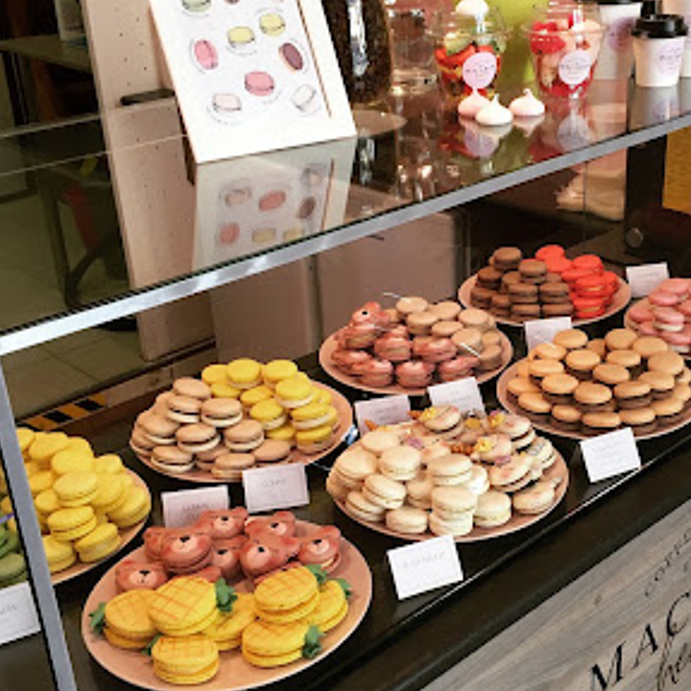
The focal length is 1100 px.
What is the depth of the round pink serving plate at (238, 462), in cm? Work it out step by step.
Opposite edges: (131, 439), (347, 432)
Physical size ≈ 30.1 cm
Apparent size = sqrt((347 - 131)^2 + (439 - 432)^2) = 216 px
Distance from the camera = focal length * physical size / apparent size = 1100 * 30.1 / 216 = 153.3 cm
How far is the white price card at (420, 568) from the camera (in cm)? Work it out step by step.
Opposite edges: (391, 576), (459, 556)
Physical size ≈ 8.1 cm
Apparent size = sqrt((459 - 391)^2 + (576 - 556)^2) = 71 px
Distance from the camera = focal length * physical size / apparent size = 1100 * 8.1 / 71 = 125.5 cm
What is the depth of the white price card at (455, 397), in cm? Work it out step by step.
Opposite edges: (428, 394), (481, 395)
Physical size ≈ 7.9 cm
Apparent size = sqrt((481 - 428)^2 + (395 - 394)^2) = 53 px
Distance from the camera = focal length * physical size / apparent size = 1100 * 7.9 / 53 = 164.0 cm
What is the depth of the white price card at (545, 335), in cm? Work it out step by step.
Opposite edges: (524, 335), (572, 326)
Physical size ≈ 8.3 cm
Apparent size = sqrt((572 - 524)^2 + (335 - 326)^2) = 49 px
Distance from the camera = focal length * physical size / apparent size = 1100 * 8.3 / 49 = 186.3 cm
